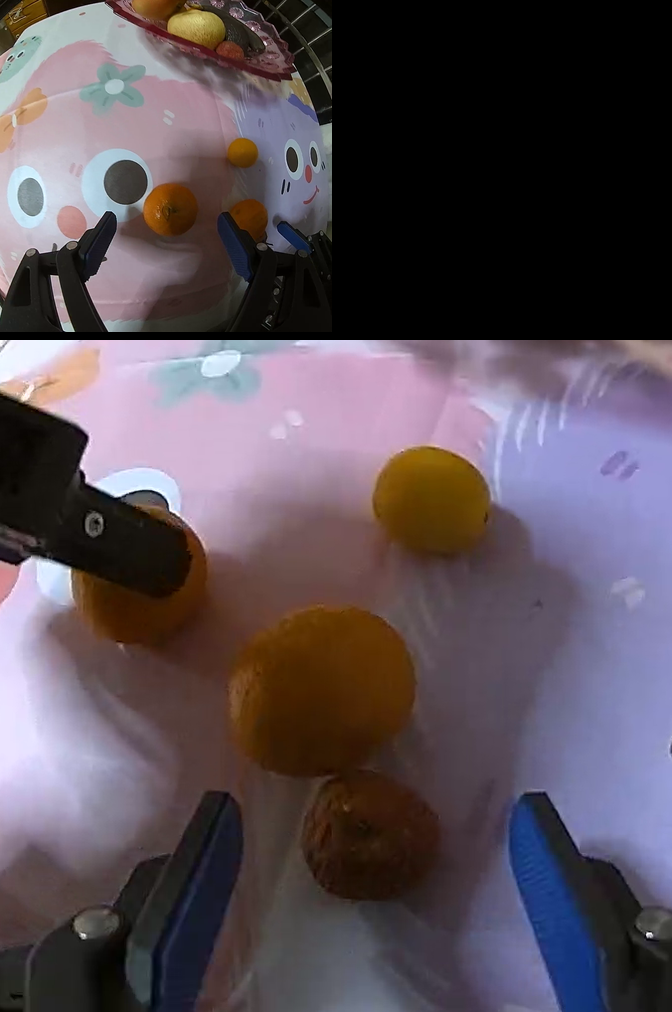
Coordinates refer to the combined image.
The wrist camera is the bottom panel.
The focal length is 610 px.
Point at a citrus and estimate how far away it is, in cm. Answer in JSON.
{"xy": [431, 500], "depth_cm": 16.6}
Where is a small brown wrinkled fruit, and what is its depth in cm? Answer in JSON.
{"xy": [371, 835], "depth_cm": 12.6}
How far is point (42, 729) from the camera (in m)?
0.184
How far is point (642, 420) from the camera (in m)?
0.201
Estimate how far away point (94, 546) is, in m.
0.119
